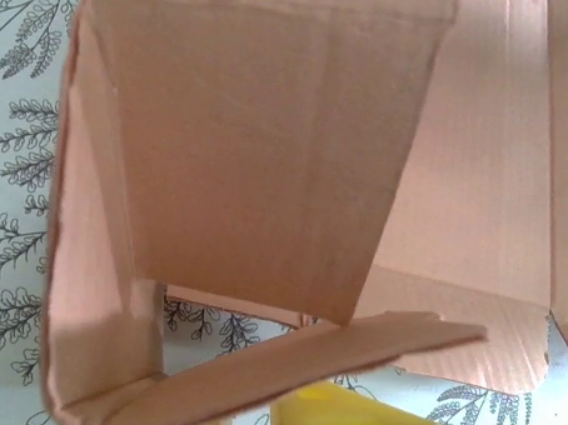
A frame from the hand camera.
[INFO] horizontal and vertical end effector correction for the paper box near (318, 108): right 7 millimetres and up 58 millimetres
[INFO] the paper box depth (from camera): 56 millimetres
